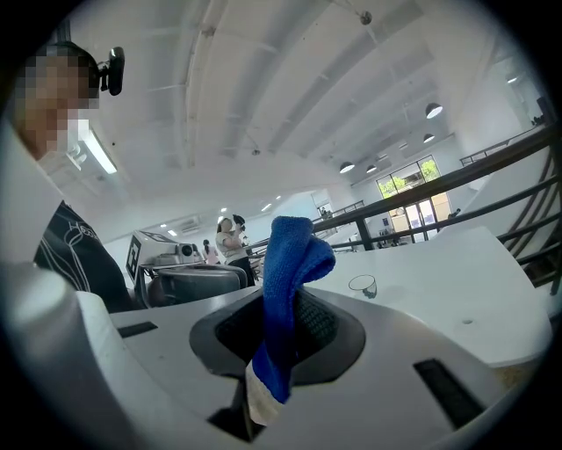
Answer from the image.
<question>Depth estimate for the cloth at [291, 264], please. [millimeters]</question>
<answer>91</answer>
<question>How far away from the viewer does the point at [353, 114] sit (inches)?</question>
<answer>132</answer>
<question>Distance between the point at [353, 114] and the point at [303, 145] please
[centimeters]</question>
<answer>210</answer>
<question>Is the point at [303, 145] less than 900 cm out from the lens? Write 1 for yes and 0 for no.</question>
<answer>1</answer>
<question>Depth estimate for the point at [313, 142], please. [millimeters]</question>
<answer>4587</answer>
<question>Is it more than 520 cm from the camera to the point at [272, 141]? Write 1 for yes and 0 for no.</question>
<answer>0</answer>
